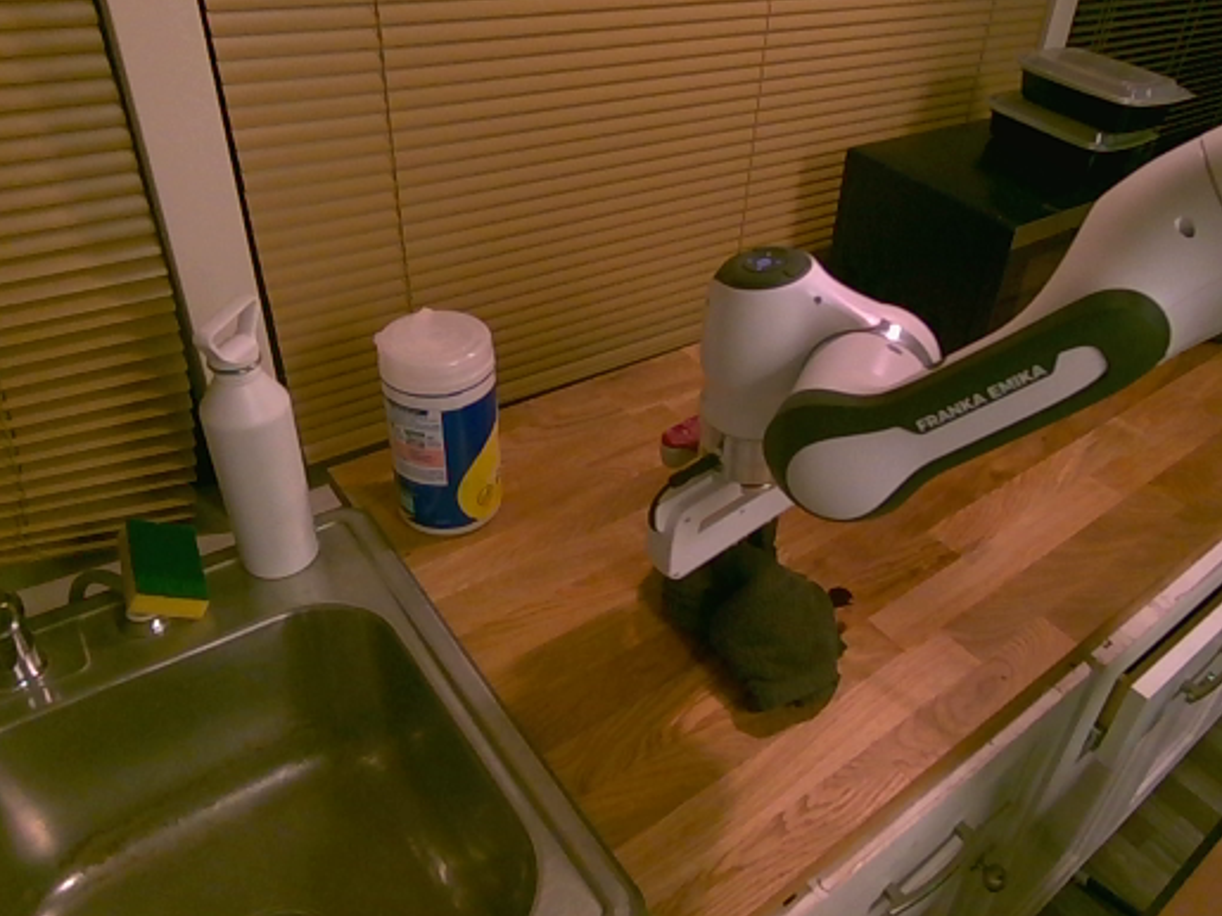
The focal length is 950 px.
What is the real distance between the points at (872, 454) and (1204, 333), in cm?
19.9
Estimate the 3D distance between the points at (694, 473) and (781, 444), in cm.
13.8
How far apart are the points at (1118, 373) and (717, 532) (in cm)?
35.0
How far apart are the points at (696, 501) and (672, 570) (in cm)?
6.5
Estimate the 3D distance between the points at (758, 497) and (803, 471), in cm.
18.9
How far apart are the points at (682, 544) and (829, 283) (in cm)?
23.5
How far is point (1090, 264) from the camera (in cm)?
53.7
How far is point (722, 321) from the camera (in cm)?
67.6
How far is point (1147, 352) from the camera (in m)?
0.524
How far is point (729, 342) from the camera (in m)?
0.679
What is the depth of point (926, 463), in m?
0.588
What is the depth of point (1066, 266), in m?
0.552
